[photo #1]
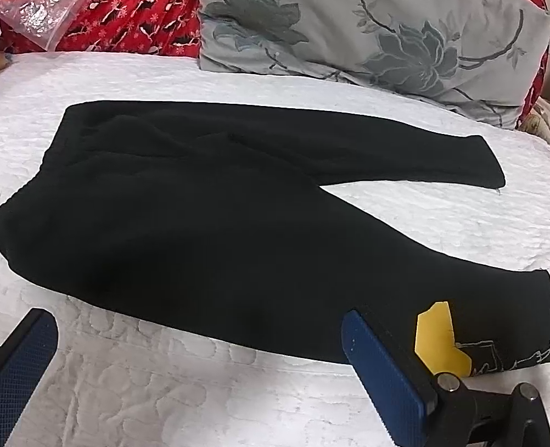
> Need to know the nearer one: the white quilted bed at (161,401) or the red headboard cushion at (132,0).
The white quilted bed.
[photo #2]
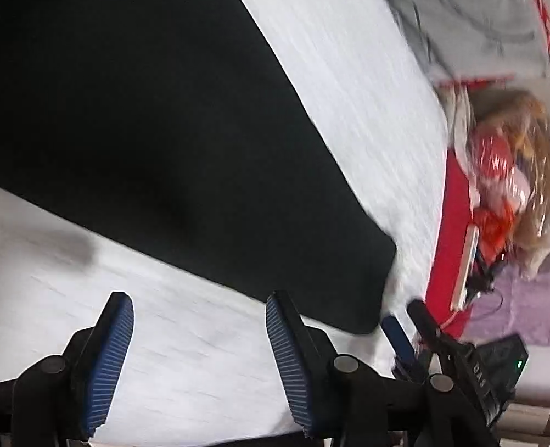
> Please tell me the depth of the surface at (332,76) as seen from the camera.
24.0 centimeters.
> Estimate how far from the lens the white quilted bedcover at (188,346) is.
15.8 centimeters.
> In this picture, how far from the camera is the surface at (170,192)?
13.3 centimeters.
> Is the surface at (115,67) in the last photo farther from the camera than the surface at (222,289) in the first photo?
No.
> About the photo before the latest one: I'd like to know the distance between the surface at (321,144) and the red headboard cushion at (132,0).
46.6 centimeters.
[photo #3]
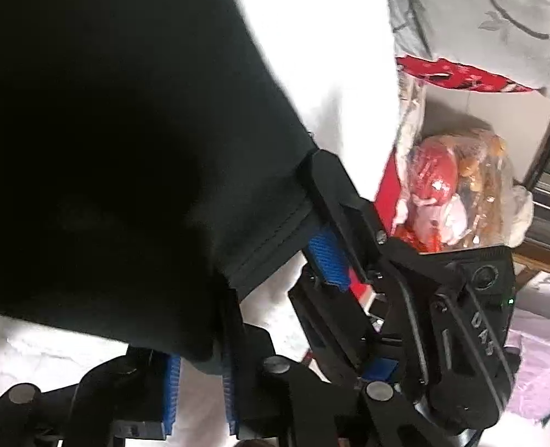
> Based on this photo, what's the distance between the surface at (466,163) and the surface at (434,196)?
14.4 centimeters.
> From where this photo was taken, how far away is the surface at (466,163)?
79.8 centimeters.
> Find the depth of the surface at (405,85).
72.2 centimeters.
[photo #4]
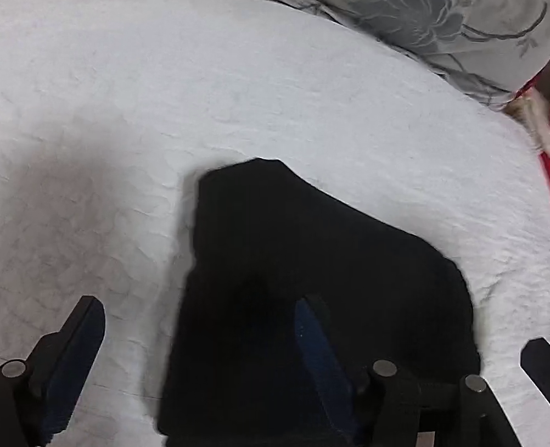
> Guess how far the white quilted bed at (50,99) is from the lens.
19.8 centimeters.
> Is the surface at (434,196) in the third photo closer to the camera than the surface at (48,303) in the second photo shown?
No.
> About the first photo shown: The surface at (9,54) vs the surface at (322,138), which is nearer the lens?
The surface at (322,138).
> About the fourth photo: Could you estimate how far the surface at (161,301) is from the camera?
17.7 centimeters.
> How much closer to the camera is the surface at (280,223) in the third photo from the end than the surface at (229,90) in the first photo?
22.3 centimeters.
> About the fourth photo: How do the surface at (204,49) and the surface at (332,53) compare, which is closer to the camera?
The surface at (204,49).
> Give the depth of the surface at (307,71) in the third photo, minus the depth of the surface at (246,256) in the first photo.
-6.0 centimeters.
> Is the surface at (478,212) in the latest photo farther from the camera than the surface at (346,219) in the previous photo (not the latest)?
Yes.
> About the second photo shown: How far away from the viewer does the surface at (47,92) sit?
8.9 centimeters.
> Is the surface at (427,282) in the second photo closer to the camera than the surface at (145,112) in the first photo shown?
No.
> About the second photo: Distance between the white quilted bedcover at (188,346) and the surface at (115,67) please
13.3 centimeters.
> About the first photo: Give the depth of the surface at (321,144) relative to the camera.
31.9 centimeters.
